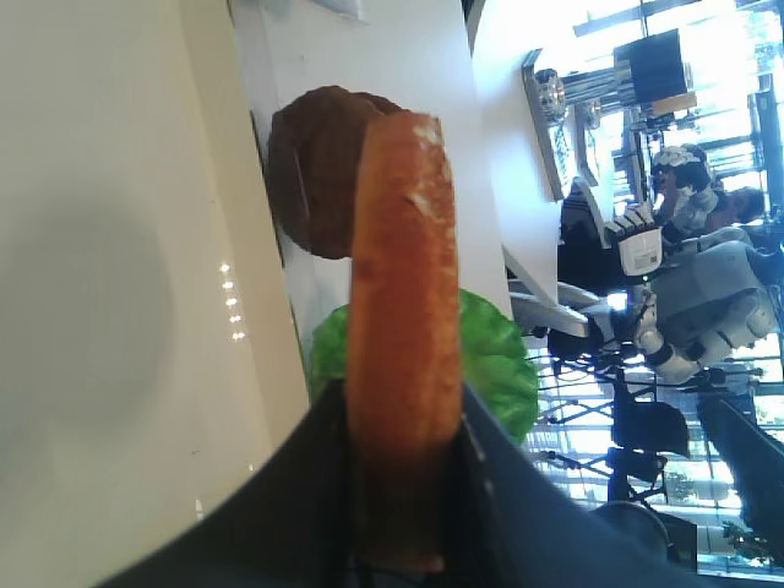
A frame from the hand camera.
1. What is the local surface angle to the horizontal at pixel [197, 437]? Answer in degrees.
0
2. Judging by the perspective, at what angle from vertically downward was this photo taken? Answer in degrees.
63
